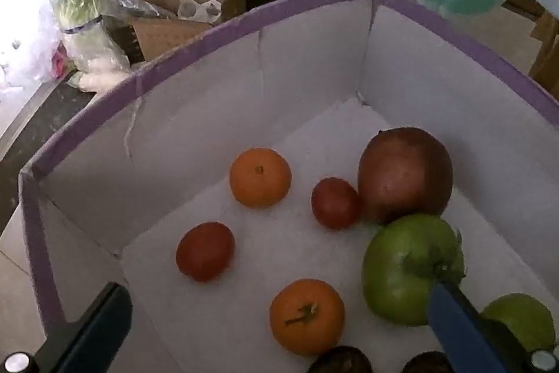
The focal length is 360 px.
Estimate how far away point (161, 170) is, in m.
0.228
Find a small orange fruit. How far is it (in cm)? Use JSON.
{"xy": [261, 175], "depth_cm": 24.6}
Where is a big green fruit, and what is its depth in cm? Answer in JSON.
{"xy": [417, 252], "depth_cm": 19.0}
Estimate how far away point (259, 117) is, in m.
0.257
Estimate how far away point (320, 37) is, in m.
0.234
